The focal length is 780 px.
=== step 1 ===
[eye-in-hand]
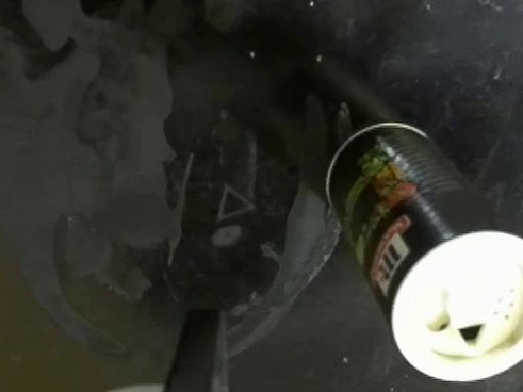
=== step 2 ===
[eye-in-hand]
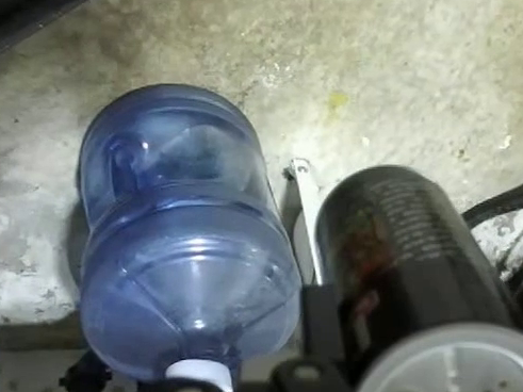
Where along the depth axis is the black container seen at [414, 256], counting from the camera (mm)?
157 millimeters
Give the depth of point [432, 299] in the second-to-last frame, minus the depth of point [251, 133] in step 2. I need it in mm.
-978 millimeters
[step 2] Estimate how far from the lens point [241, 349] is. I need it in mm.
962 millimeters
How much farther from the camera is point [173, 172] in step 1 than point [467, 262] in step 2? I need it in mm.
89 millimeters
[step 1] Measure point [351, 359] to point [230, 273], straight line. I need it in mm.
61 millimeters
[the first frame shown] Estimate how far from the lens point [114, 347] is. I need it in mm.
269 millimeters
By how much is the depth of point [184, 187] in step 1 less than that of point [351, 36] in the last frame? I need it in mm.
900 millimeters
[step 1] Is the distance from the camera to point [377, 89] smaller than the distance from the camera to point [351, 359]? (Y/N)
Y
